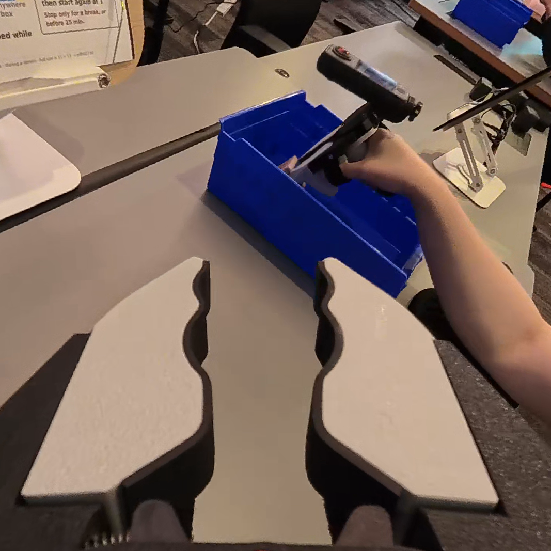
[request] Checking: how far is the spot at <526, 217> from my camera right now in millimetres? Use a full sentence.
[reply] The z-distance from the camera to the spot at <526, 217> is 1067 millimeters.
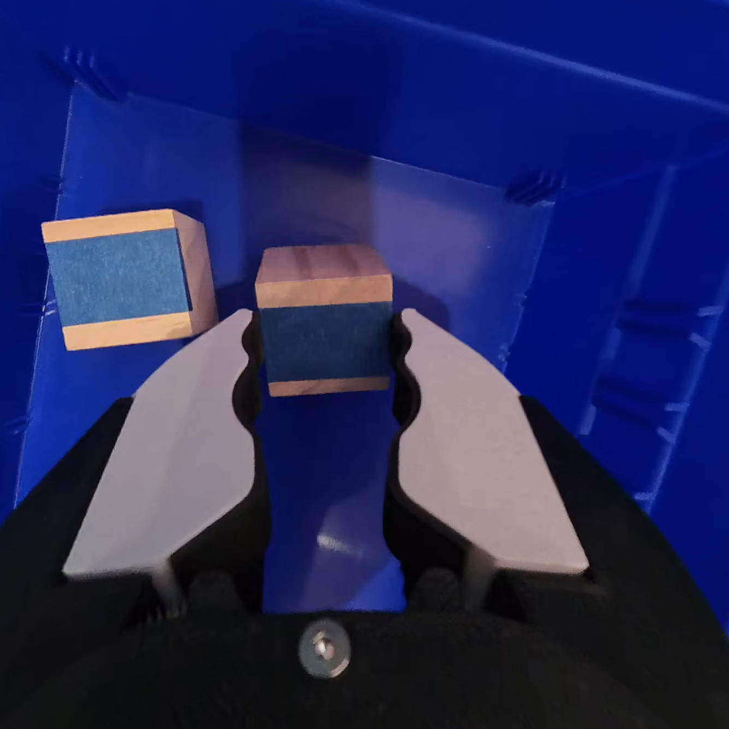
[request] Checking: how far is the spot at <487, 320> from my camera right now in millimetres? Use a full sentence.
[reply] The z-distance from the camera to the spot at <487, 320> is 179 millimeters.
